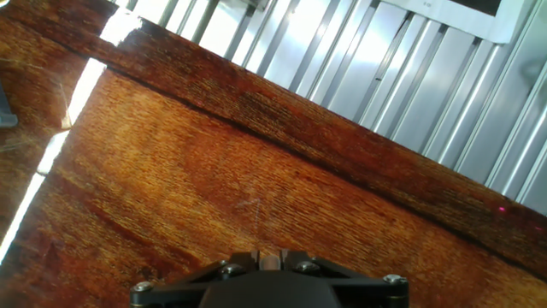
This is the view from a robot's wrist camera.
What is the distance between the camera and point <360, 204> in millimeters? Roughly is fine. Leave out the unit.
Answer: 433
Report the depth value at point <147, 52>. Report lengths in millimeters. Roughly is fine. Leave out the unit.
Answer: 428
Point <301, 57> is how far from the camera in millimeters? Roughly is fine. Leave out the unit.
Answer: 430
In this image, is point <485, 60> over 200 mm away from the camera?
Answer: Yes
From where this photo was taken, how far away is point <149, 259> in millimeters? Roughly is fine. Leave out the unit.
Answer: 436
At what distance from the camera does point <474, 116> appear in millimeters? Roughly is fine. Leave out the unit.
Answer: 432
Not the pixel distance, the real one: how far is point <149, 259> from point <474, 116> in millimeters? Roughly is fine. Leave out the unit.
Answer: 398
